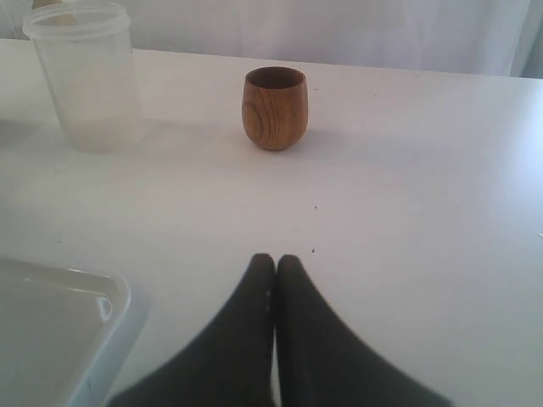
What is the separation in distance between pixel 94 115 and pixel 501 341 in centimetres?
45.5

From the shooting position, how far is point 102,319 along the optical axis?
309 millimetres

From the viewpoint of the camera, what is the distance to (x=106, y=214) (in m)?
0.417

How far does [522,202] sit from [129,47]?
0.458m

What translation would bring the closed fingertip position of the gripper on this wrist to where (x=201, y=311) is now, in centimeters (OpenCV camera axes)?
(-5.4, 6.1, 20.0)

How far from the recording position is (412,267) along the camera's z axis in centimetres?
35.5

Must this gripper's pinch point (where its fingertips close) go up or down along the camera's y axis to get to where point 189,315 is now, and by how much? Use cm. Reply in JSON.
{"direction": "down", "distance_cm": 6.3}

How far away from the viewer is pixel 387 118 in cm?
57.9

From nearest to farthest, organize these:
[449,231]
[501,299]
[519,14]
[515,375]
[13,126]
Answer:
[515,375] < [501,299] < [449,231] < [13,126] < [519,14]

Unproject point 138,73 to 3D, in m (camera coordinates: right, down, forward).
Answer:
(-0.225, -0.194, 0.718)

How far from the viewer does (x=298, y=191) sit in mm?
445

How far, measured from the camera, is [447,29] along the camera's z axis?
0.722 m

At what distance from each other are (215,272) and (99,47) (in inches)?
11.02

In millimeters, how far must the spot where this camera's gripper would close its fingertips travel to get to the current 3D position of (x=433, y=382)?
208

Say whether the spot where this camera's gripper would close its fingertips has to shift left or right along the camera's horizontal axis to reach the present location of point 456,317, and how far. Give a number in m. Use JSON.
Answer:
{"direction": "right", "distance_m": 0.137}

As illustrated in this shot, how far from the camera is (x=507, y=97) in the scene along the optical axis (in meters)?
0.636

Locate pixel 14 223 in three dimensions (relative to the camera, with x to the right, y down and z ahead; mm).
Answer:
(-248, 35, 409)

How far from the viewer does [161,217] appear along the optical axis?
0.412 m

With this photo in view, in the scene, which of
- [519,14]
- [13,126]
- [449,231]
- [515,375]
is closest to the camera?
[515,375]

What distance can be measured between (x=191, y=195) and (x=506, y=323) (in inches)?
11.91

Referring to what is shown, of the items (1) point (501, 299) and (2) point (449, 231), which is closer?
(1) point (501, 299)

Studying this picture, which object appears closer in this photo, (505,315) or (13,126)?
(505,315)

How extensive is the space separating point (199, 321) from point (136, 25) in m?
0.694

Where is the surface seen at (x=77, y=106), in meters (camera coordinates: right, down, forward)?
(-0.217, -0.091, 0.475)

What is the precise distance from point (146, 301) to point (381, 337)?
17.9cm

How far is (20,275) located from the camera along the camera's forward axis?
1.143 ft
